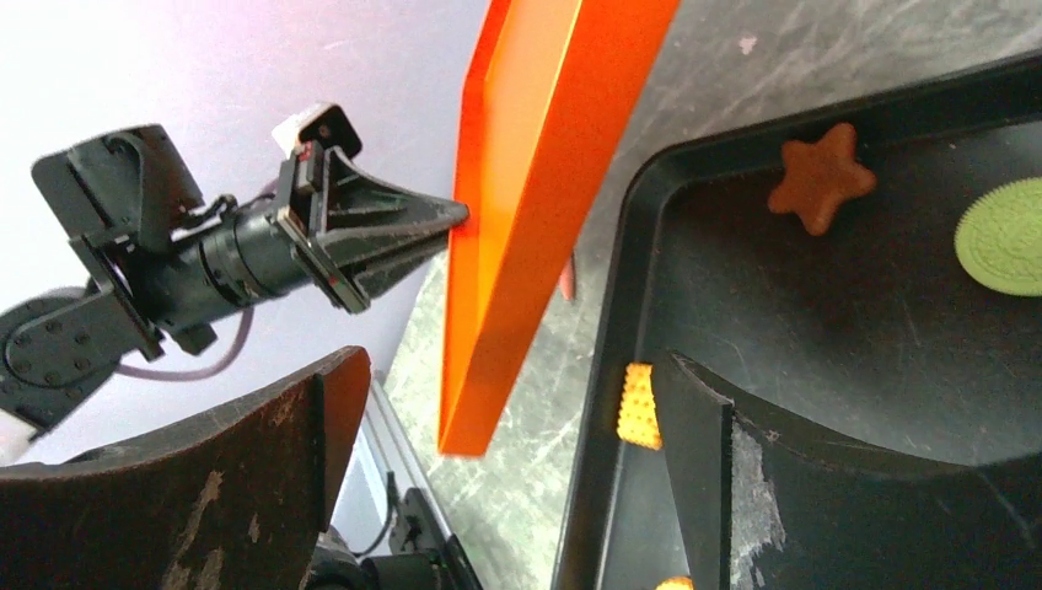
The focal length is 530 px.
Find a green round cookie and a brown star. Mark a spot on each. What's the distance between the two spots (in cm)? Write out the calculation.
Green round cookie: at (1000, 224), depth ≈ 20.0 cm
Brown star: at (826, 178), depth ≈ 24.8 cm
Offset in the image plane ≈ 4.9 cm
Depth offset = 24.8 - 20.0 = 4.8 cm
Total distance = √(offset in the image plane² + depth offset²) = √(4.9² + 4.8²) = 6.9 cm
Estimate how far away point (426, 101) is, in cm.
58.6
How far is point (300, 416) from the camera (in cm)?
10.8
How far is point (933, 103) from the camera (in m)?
0.221
